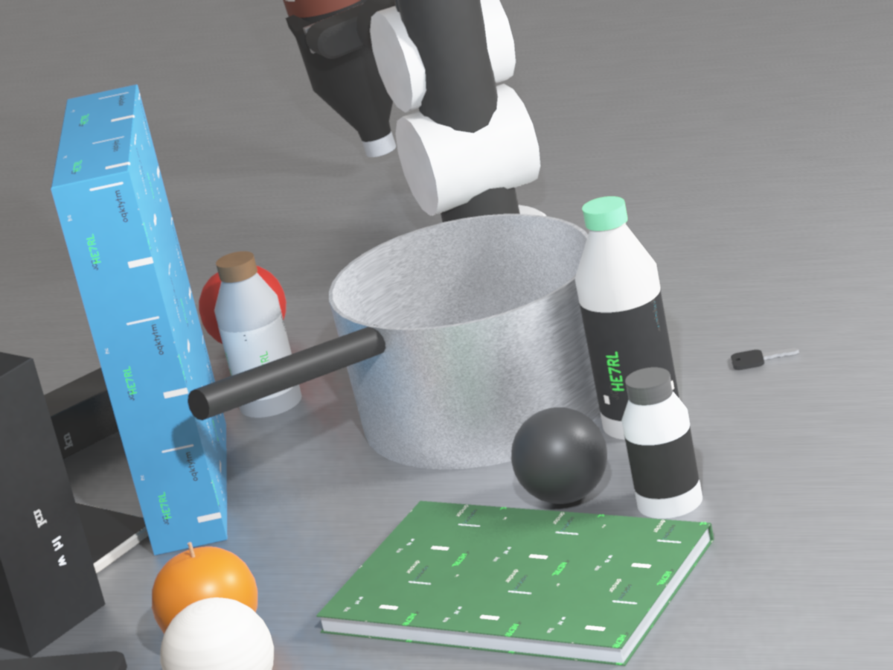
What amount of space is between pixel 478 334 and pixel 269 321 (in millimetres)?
232

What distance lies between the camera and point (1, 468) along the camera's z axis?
1598mm

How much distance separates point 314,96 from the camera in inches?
102.77

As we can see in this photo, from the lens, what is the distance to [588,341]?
68.60 inches

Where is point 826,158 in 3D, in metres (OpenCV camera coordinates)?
(0.338, -0.157, 2.168)

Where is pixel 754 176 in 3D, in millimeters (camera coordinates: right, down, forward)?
(274, -141, 2163)

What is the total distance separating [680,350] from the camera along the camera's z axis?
6.143ft

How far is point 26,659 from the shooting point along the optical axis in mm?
1615

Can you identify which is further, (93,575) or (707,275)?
(707,275)

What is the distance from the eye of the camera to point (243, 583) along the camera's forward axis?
158.2 cm

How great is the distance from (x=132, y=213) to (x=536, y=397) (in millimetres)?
324

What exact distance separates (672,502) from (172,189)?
36.90 inches

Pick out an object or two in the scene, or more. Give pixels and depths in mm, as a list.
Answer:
- key (757, 357): 1827 mm
- bottle (251, 327): 1878 mm

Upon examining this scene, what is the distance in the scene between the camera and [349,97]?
2274 millimetres

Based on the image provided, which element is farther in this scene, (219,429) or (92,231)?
(219,429)

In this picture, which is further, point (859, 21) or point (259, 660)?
point (859, 21)

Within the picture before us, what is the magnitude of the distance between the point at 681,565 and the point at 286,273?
2.325 ft

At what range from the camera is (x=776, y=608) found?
59.60 inches
